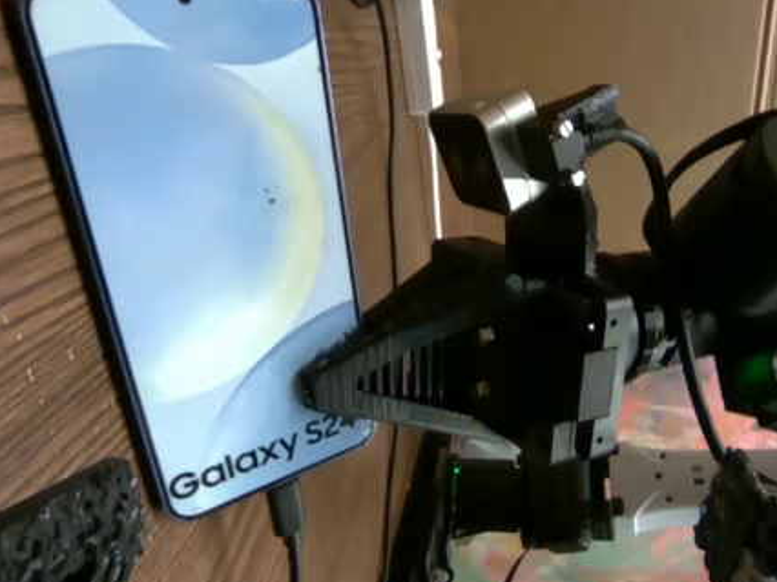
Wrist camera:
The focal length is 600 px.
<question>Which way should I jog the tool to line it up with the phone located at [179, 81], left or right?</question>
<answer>Left</answer>
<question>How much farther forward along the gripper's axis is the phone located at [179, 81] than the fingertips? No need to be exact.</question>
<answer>About 0.10 meters</answer>
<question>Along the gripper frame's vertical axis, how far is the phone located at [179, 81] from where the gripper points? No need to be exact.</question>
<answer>Up by 0.05 meters</answer>
